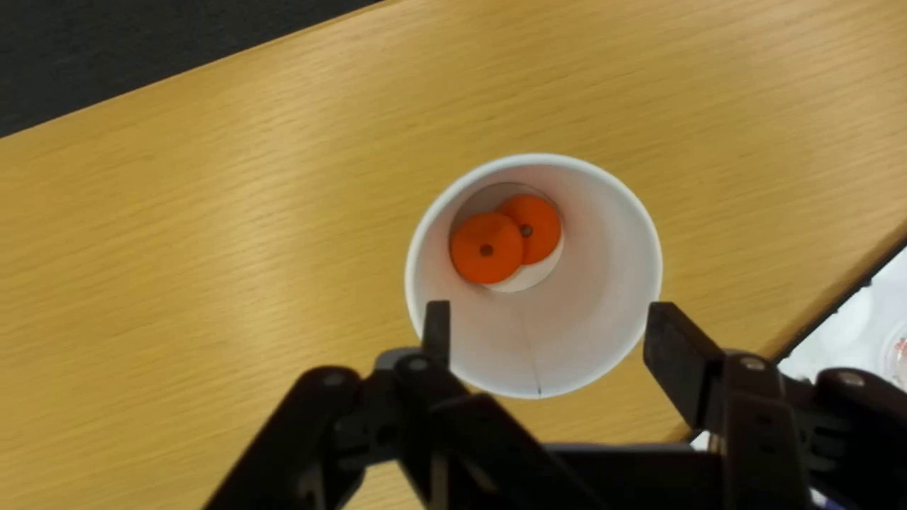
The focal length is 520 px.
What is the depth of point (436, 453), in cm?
9.8
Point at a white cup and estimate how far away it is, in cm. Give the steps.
Pixel: (627, 282)
Opposite edges: (449, 187), (620, 361)
Apparent span = √((620 - 449)² + (361 - 187)²) = 244 px
True span ≈ 8.7 cm
Depth = focal length × true span / apparent span = 520 × 8.7 / 244 = 18.5 cm
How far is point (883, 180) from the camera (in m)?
0.277
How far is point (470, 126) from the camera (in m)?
0.278
